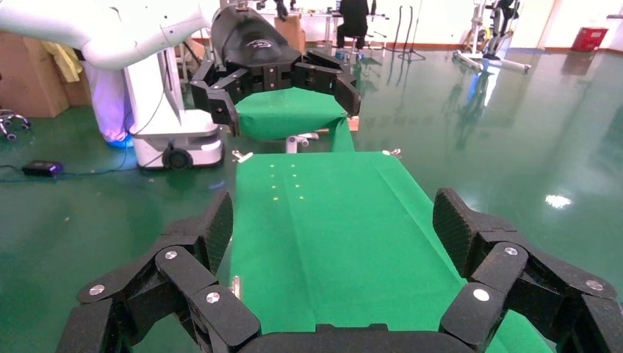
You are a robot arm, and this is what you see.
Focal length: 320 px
Of the spot at <381, 57> and the spot at <333, 234>, which has the smaller depth? Reply in plain English.
Pretty sure it's the spot at <333, 234>.
Kindly provide the distance between the spot at <69, 133> and the spot at <1, 192>. Reply in plain English.
approx 0.77 m
If I'm looking through this camera, how far away is the spot at <503, 125>? Reply in plain English.
Approximately 2.77 m.
